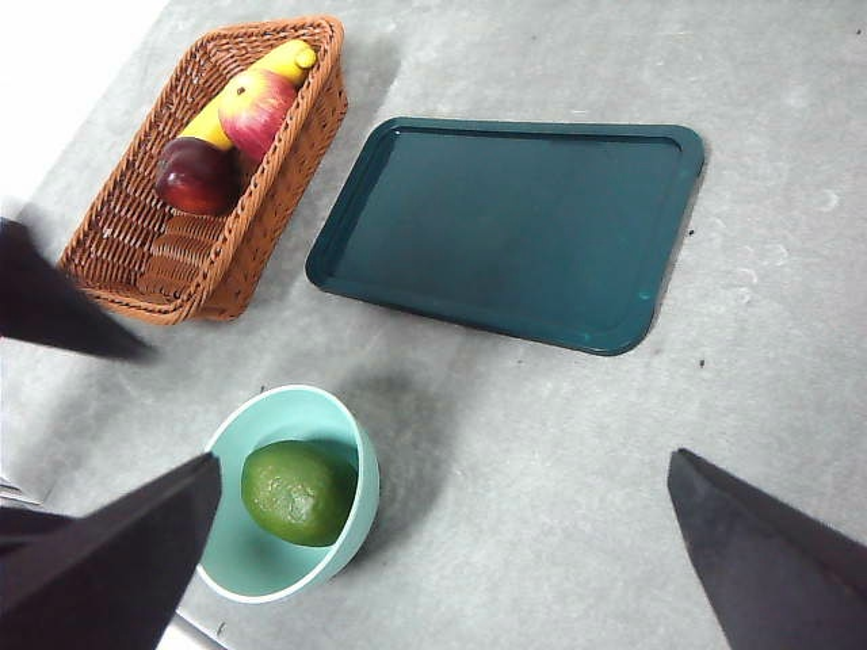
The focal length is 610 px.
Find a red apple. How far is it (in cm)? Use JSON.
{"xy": [258, 98], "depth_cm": 49.2}
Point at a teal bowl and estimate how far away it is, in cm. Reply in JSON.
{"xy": [248, 565], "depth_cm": 35.4}
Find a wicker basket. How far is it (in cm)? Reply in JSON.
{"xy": [155, 263], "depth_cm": 55.6}
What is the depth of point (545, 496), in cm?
33.7
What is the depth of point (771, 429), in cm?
30.7
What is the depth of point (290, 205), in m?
0.515
